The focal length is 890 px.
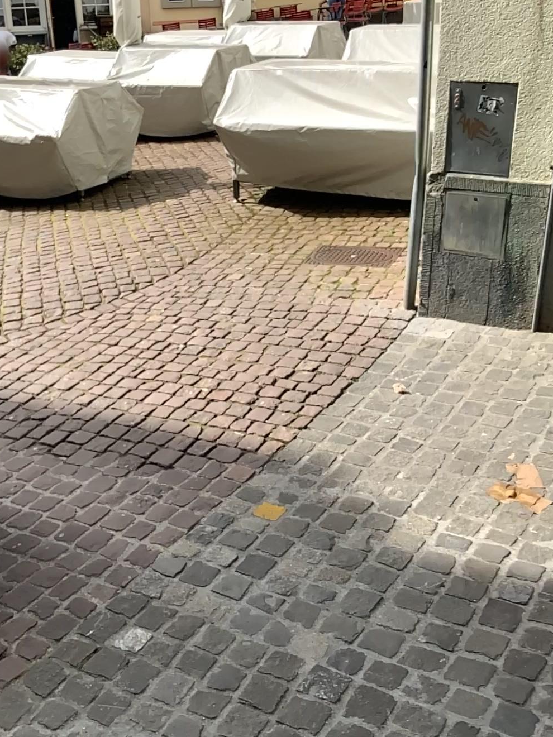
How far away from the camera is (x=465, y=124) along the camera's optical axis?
3974mm

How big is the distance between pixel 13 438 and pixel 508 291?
2.29 metres

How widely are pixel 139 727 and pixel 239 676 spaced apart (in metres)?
0.28

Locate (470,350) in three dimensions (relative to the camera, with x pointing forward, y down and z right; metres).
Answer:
(4.11, -0.08, 0.88)

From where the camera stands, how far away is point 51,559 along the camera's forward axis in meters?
2.75

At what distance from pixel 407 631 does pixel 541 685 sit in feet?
1.18

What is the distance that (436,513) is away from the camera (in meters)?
2.91

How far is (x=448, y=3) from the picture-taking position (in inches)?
151

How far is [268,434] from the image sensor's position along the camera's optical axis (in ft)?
11.4

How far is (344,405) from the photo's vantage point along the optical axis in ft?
12.1

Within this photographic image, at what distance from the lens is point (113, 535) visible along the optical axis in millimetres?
2878

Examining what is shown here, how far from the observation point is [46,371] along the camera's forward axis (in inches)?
163

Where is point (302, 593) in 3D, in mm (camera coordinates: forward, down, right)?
(2550, 640, 73)

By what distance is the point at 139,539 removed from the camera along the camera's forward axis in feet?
9.35

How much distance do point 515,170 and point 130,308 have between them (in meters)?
2.14

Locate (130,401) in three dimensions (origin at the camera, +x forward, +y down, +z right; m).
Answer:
(3.83, 0.14, -0.63)

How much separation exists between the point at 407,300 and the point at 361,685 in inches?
102
